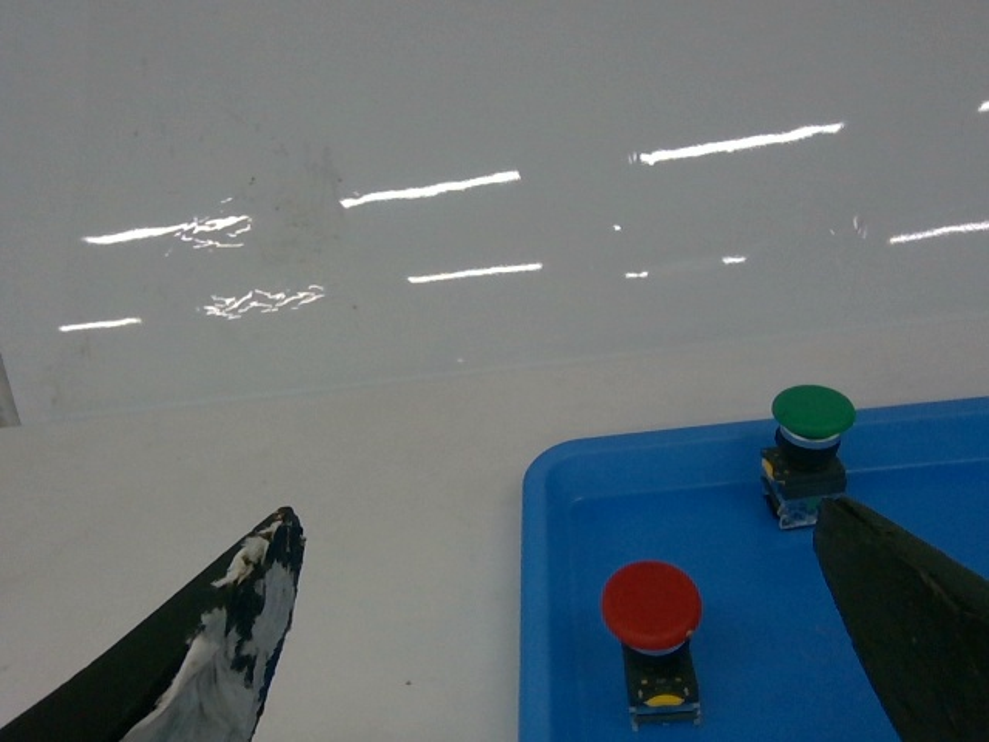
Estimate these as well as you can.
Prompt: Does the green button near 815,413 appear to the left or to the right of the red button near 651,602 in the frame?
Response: right

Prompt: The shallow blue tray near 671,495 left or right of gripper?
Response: right

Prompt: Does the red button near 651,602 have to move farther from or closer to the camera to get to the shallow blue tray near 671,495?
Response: farther

